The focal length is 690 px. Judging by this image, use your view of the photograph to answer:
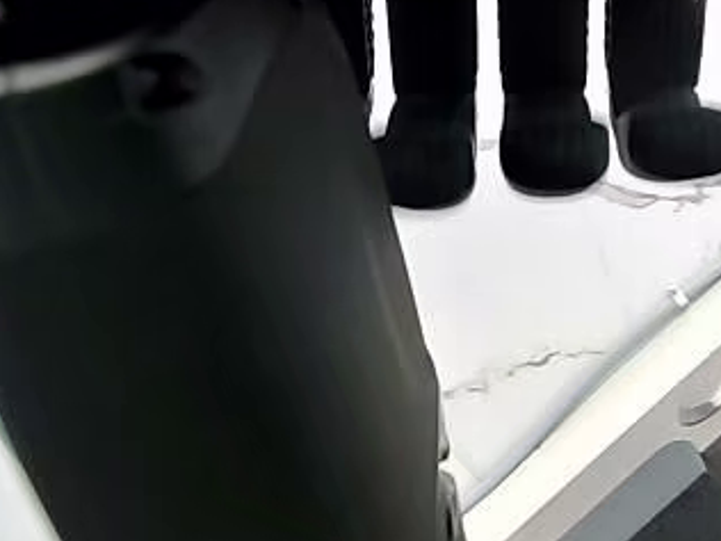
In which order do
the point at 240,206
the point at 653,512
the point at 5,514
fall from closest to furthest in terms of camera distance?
the point at 240,206 < the point at 653,512 < the point at 5,514

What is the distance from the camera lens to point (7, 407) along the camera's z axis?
61 millimetres

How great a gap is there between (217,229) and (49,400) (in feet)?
0.061

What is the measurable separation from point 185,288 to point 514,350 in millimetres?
377

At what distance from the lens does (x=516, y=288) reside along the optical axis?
409 millimetres

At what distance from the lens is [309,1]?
61 mm

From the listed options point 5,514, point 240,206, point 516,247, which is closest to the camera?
point 240,206

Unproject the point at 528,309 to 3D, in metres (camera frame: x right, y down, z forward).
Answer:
(0.101, 0.024, 0.409)

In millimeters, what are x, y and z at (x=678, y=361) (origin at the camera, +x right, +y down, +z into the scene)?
(167, 49, 348)

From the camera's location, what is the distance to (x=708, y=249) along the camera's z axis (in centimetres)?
37.5

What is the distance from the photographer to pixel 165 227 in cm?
5.2

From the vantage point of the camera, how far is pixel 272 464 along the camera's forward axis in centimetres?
6.2

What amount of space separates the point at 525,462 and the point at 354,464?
1.230ft

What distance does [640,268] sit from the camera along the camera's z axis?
15.26 inches

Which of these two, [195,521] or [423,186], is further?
[423,186]

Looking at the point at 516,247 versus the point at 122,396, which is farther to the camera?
the point at 516,247

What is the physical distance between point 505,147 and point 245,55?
81 millimetres

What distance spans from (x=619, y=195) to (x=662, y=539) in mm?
215

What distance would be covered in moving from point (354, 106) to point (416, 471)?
3.9cm

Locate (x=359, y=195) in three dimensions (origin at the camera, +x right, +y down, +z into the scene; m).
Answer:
(0.000, -0.007, 0.065)

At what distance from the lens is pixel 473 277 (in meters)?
0.416

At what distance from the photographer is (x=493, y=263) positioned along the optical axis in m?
0.411

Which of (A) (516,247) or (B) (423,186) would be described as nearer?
(B) (423,186)
